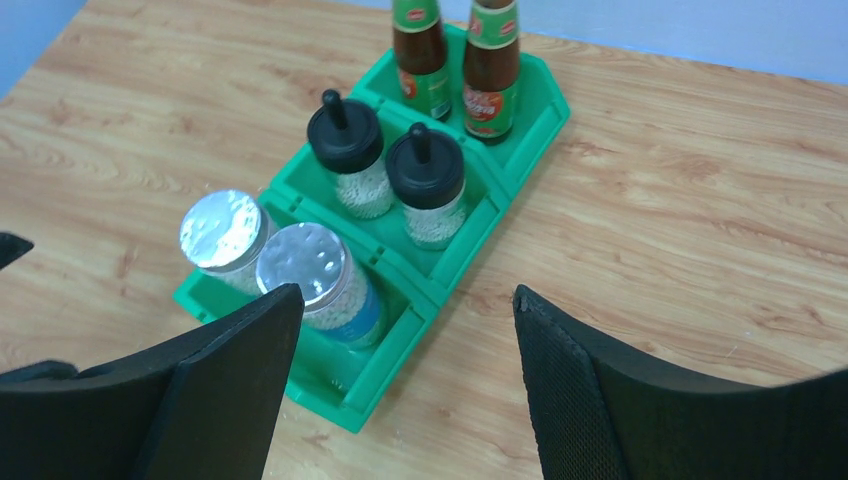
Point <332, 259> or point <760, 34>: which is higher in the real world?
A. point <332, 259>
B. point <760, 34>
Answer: A.
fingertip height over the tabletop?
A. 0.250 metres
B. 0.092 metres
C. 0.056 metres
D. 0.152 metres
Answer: A.
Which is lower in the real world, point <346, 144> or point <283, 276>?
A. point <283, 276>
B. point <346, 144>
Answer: B.
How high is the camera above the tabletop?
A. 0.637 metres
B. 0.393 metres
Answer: B.
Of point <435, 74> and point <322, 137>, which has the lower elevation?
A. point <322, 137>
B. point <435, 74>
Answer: B.
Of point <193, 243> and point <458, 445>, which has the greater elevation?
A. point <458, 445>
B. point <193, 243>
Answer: B.
